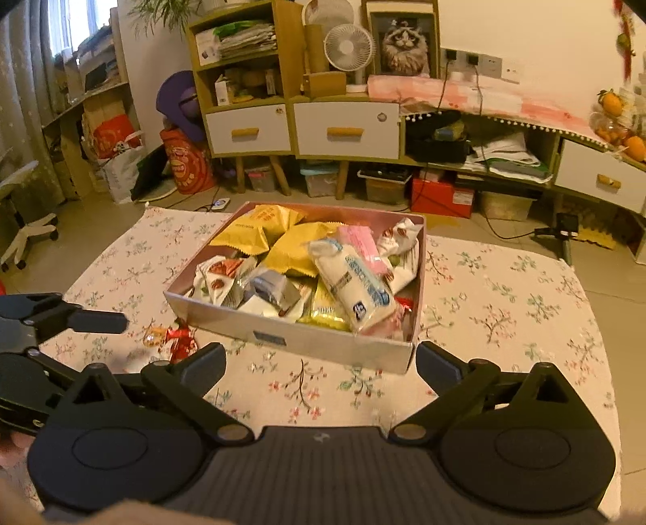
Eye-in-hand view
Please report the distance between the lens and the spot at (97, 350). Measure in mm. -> About 291 millimeters.
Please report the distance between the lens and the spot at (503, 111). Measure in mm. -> About 707 millimeters.
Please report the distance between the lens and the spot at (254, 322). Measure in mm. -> About 258 millimeters.
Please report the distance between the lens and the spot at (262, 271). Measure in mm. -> About 306 millimeters.
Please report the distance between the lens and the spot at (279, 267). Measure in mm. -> About 315 millimeters.
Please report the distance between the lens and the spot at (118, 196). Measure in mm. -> About 1416 millimeters.
